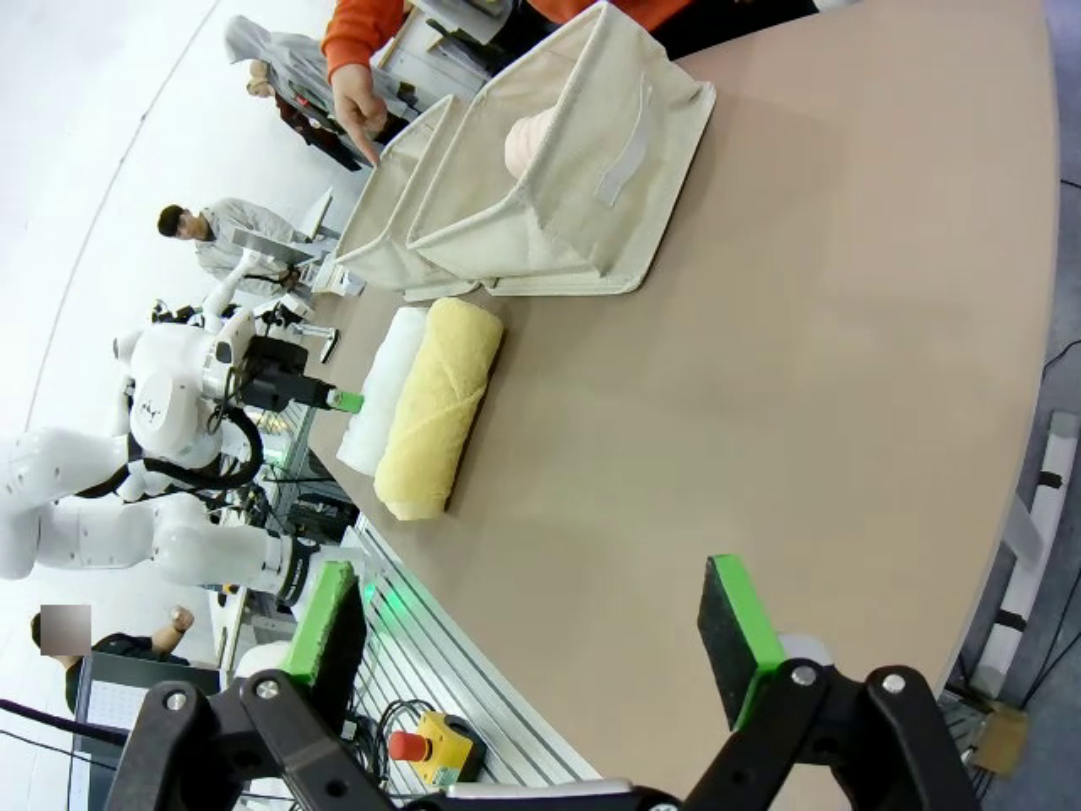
the yellow towel width (real): 7.7 cm
the yellow towel long side: 22.1 cm
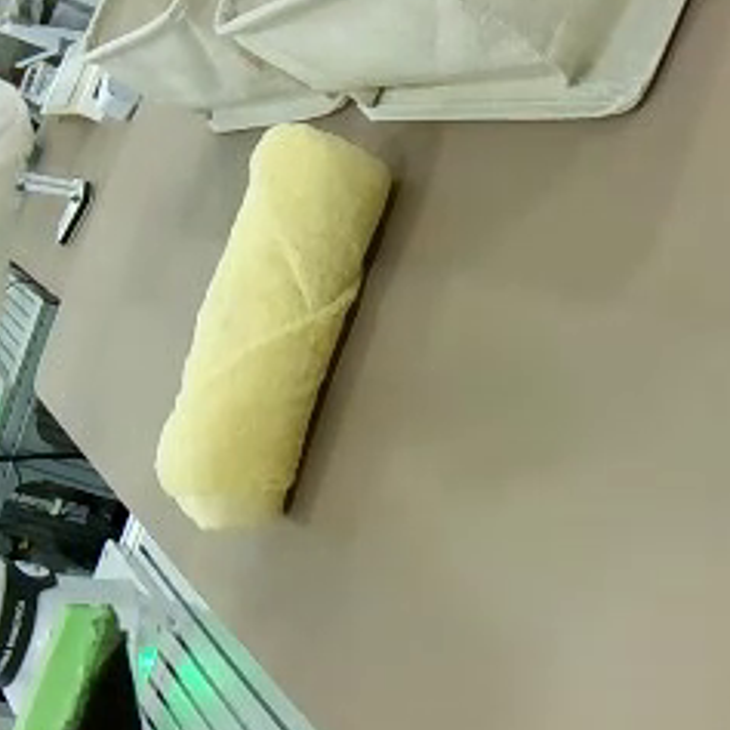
the pale yellow towel width (real): 7.8 cm
the pale yellow towel long side: 22.1 cm
